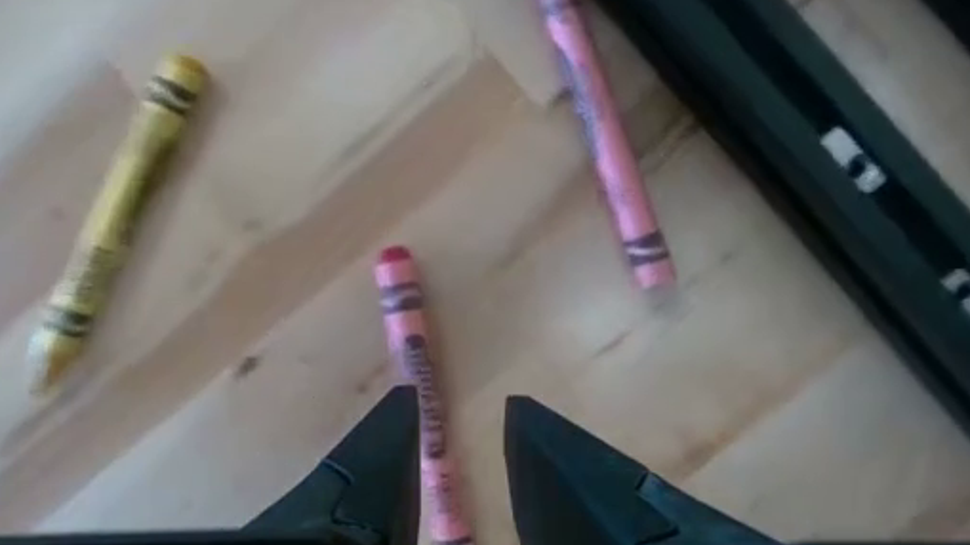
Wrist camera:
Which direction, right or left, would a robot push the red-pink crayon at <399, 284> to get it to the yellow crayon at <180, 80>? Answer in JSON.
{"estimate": "left"}
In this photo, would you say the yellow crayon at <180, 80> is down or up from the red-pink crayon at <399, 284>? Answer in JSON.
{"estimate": "up"}
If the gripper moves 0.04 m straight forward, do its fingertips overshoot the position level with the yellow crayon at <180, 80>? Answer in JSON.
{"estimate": false}
